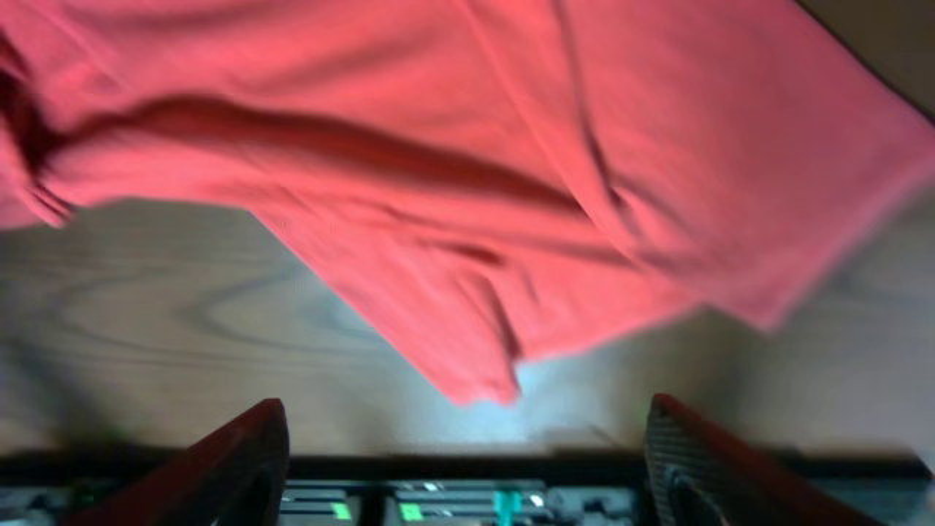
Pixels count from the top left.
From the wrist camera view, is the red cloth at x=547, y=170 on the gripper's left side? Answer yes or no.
no
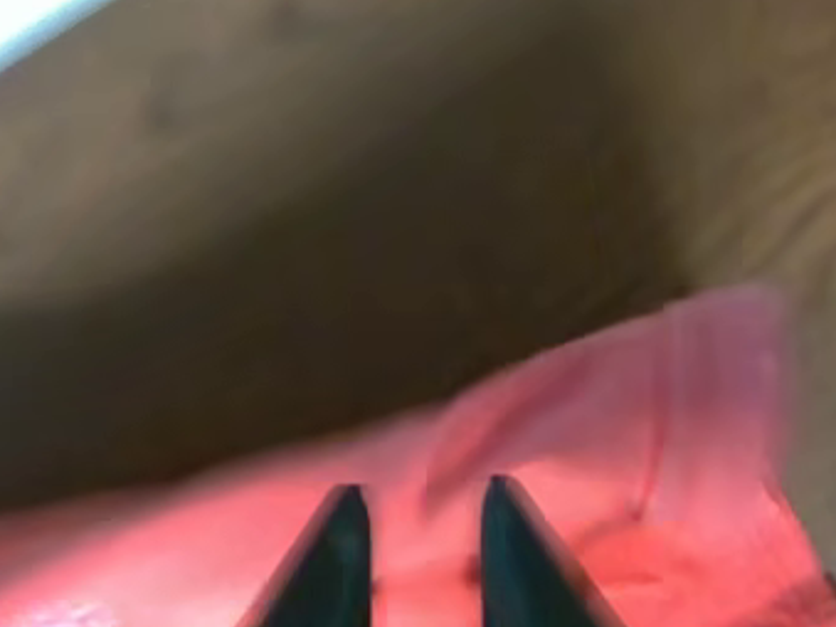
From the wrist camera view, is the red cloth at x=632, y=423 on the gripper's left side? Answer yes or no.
no
